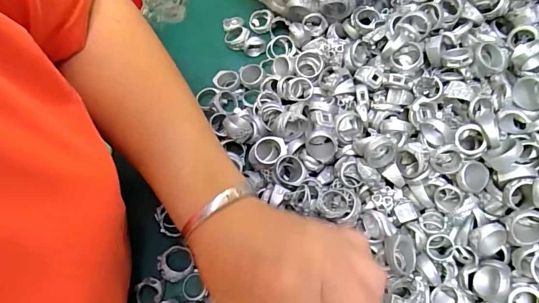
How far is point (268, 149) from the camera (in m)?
0.308
